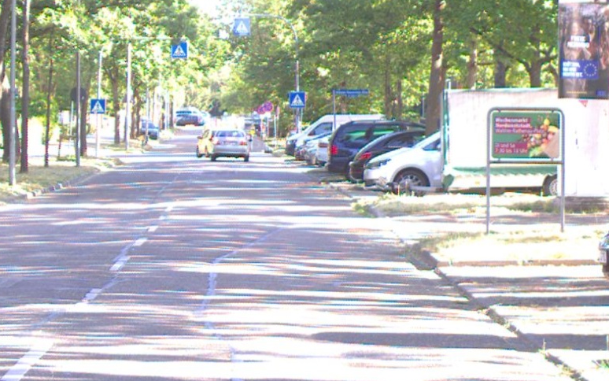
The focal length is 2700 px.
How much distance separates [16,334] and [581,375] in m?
4.60

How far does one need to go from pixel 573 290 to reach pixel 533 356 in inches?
324

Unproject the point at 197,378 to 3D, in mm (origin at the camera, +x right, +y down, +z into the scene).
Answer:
(-637, 1112, 16110)

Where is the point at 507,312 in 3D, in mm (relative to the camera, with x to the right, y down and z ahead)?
(1764, 1060, 23542)

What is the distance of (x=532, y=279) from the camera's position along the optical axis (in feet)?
92.6

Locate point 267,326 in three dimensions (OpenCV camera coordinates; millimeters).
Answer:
(-286, 1029, 20574)

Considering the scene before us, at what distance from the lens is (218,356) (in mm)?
17734

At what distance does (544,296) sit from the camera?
2545 centimetres

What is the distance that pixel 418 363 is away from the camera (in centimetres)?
1776

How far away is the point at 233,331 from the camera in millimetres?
20105

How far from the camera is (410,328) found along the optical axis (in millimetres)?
21013

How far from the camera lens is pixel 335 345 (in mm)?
19104

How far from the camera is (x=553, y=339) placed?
65.6ft

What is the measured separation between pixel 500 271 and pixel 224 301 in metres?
6.70

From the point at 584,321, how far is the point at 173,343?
4.39m

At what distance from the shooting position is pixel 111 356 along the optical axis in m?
17.6
